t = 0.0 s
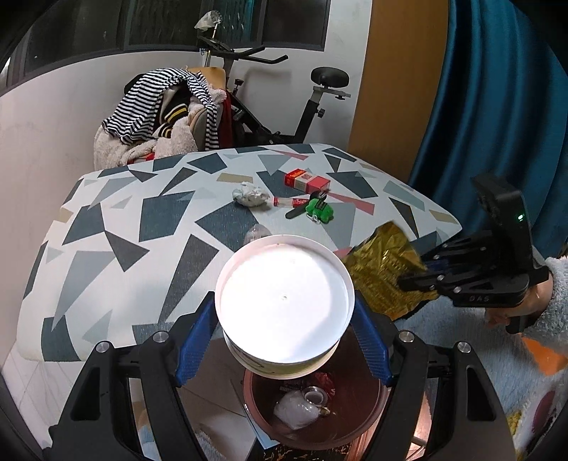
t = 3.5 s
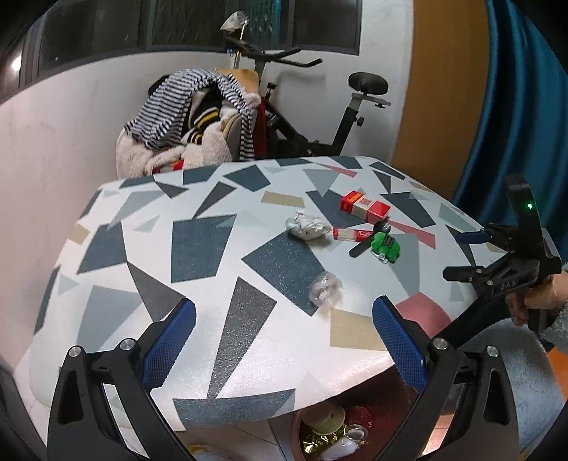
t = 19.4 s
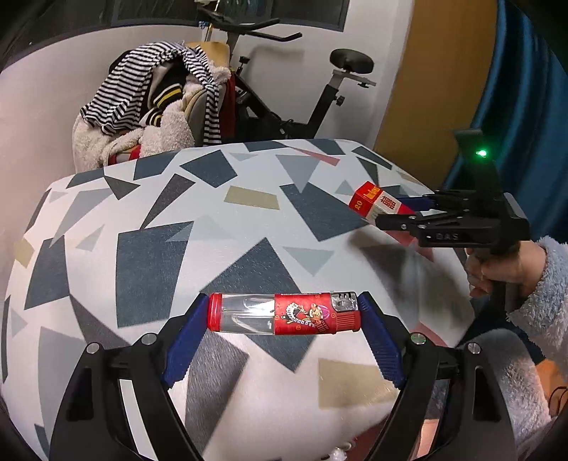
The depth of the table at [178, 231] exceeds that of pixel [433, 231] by 11.3cm.
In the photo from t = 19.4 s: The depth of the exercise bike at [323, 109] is 88.8cm.
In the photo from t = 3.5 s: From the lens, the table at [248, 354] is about 19.8cm away.
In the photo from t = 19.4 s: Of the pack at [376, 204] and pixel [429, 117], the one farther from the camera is pixel [429, 117].
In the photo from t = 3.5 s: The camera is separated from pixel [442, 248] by 33.8cm.
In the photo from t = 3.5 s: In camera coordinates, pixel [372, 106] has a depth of 106.9cm.
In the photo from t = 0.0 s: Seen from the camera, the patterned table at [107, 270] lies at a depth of 24.7cm.
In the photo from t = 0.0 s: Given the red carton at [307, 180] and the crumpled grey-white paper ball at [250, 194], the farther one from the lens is the red carton.
